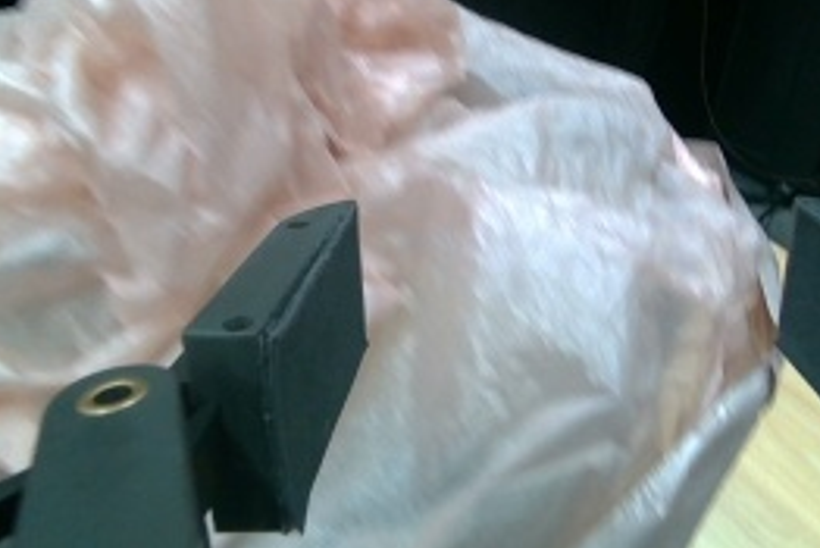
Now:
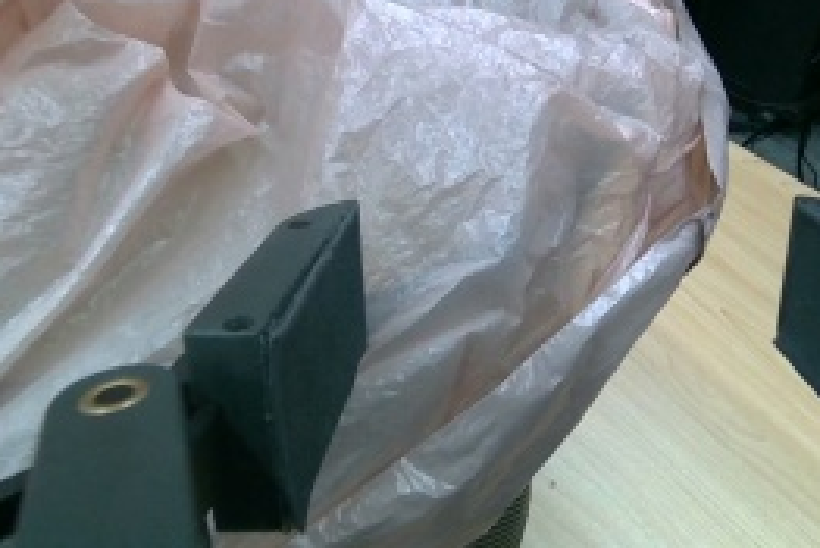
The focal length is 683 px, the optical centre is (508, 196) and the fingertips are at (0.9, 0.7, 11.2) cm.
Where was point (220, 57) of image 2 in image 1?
[371, 235]
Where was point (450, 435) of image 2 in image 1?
out of view
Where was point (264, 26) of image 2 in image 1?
[404, 209]
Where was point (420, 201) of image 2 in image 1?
[545, 354]
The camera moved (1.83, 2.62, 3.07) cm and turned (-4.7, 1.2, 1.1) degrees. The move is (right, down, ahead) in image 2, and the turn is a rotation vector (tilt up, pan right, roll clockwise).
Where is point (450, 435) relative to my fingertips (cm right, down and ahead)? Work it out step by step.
In image 1: out of view, so can't triangulate
Depth ≈ 11.9 cm
Right of the camera = (x - centre x) · depth / focal length = (450 - 508) · 11.9 / 683 = -1.0 cm
Down from the camera = (y - centre y) · depth / focal length = (435 - 196) · 11.9 / 683 = 4.2 cm
Offset = (right, down, depth) - fingertips = (-1.0, 4.2, 11.9) - (0.9, 0.7, 11.2) = (-1.9, 3.5, 0.7) cm
Between the fingers? no
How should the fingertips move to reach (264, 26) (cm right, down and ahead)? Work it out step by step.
In image 1: (404, 209)
Lens distortion: small
With the camera's turn undone = (404, 209) rotated by (4.7, -1.2, -1.1) degrees = (389, 155)
Parallax in y = 155 - 26 = 129 px
Pixels from centre = 155 - 196 = -41 px
Depth = (focal length · move down - pixels from centre · move ahead) / parallax = (683 · 2.62 - (-41) · 3.07) / 129 = (1789.46 - (-125.87)) / 129 = 1915.33 / 129 = 14.8 cm
Right of the camera = (x - centre x) · depth / focal length = (264 - 508) · 14.8 / 683 = -5.3 cm
Down from the camera = (y - centre y) · depth / focal length = (26 - 196) · 14.8 / 683 = -3.7 cm
Offset = (right, down, depth) - fingertips = (-5.3, -3.7, 14.8) - (0.9, 0.7, 11.2) = (-6.2, -4.4, 3.6) cm
Between the fingers? no
